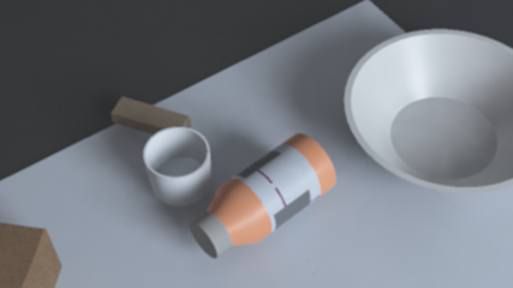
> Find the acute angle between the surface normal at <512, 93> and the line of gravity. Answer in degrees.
47
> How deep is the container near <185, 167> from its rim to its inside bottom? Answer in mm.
31
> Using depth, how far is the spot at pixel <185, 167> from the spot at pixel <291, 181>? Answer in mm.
95
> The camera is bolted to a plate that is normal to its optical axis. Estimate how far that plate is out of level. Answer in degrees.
39
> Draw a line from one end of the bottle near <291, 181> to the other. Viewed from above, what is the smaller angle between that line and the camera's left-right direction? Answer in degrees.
41
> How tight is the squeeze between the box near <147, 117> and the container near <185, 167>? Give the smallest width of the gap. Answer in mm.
15
